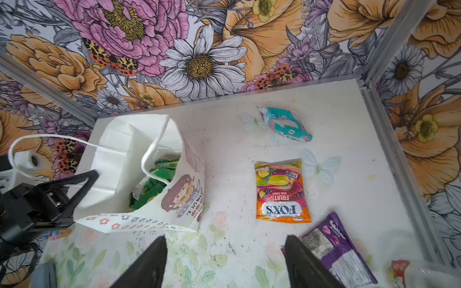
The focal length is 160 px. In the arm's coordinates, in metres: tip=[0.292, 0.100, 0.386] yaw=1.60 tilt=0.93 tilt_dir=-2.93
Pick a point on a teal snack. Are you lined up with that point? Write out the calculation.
Teal snack: pixel (281, 120)
Going straight down, the gripper lands at: (259, 236)
Error right in the picture ~ 0.092 m
Error up in the picture ~ 0.277 m
Picture right, in the arm's axes = (cos(yaw), sin(yaw)) = (cos(1.60), sin(1.60)) = (-0.029, 1.000)
Picture up, in the arm's axes = (-sin(yaw), cos(yaw)) = (-1.000, -0.029)
Move = error right * picture right + error up * picture up = 0.092 * (-0.029, 1.000) + 0.277 * (-1.000, -0.029) = (-0.280, 0.084) m
Target = tip + move = (0.292, 0.100) + (-0.280, 0.084) = (0.012, 0.184) m
Length of the move = sqrt((-0.280)**2 + 0.084**2) = 0.292 m
Lined up (within 0.02 m)? 0.292 >= 0.02, so no
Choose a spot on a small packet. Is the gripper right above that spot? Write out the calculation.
Small packet: pixel (281, 203)
Going straight down, the gripper lands at: (259, 236)
Error right in the picture ~ 0.064 m
Error up in the picture ~ 0.072 m
Picture right, in the arm's axes = (cos(yaw), sin(yaw)) = (cos(1.60), sin(1.60)) = (-0.029, 1.000)
Picture up, in the arm's axes = (-sin(yaw), cos(yaw)) = (-1.000, -0.029)
Move = error right * picture right + error up * picture up = 0.064 * (-0.029, 1.000) + 0.072 * (-1.000, -0.029) = (-0.074, 0.062) m
Target = tip + move = (0.292, 0.100) + (-0.074, 0.062) = (0.218, 0.162) m
Length of the move = sqrt((-0.074)**2 + 0.062**2) = 0.097 m
Lined up (within 0.02 m)? 0.097 >= 0.02, so no
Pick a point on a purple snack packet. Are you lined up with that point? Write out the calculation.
Purple snack packet: pixel (327, 241)
Going straight down, the gripper lands at: (259, 236)
Error right in the picture ~ 0.152 m
Error up in the picture ~ -0.010 m
Picture right, in the arm's axes = (cos(yaw), sin(yaw)) = (cos(1.60), sin(1.60)) = (-0.029, 1.000)
Picture up, in the arm's axes = (-sin(yaw), cos(yaw)) = (-1.000, -0.029)
Move = error right * picture right + error up * picture up = 0.152 * (-0.029, 1.000) + (-0.010) * (-1.000, -0.029) = (0.006, 0.152) m
Target = tip + move = (0.292, 0.100) + (0.006, 0.152) = (0.298, 0.252) m
Length of the move = sqrt(0.006**2 + 0.152**2) = 0.152 m
Lined up (within 0.02 m)? 0.152 >= 0.02, so no
